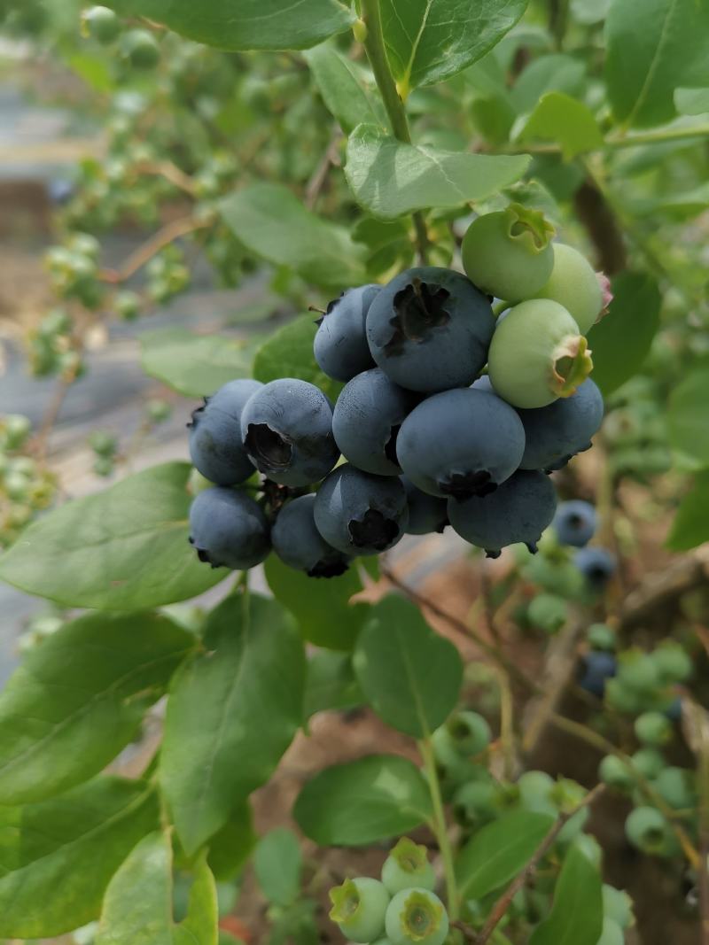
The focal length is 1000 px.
(1) Say the depth of the green stem @ column 440, row 827. Use centimetres.
Solution: 20.1 cm
(2) In this image, is the green leaf @ column 229, row 715 narrower than 0.98 cm? Return a boolean.
Solution: false
(3) depth check: the green leaf @ column 229, row 715 vs the small immature green fruit @ column 537, row 354, which is farther
Solution: the green leaf
